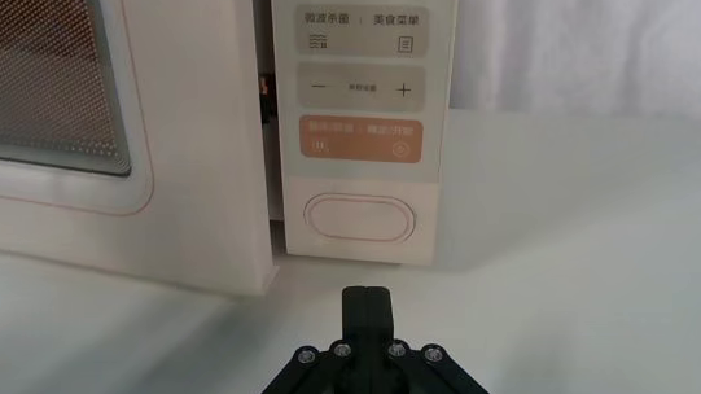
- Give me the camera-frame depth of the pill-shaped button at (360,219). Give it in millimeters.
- 264 millimeters
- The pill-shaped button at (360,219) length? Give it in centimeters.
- 5.7 centimeters
